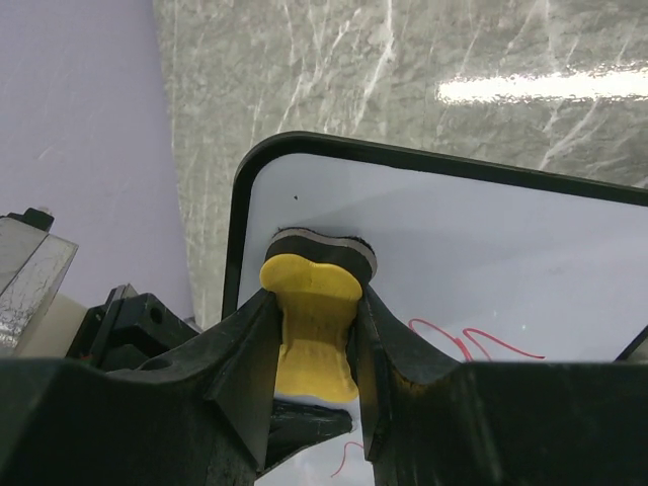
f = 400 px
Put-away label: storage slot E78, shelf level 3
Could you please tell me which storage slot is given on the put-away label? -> The storage slot on the label is E78.
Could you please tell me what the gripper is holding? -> A yellow and black eraser
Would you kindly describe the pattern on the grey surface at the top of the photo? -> Pale, marble-like veins
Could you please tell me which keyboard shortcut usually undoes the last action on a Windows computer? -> Ctrl+Z usually undoes the last action on a Windows computer.
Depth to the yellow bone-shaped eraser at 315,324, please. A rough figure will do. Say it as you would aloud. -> Thirteen centimetres
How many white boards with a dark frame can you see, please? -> There is one white board with a dark frame.
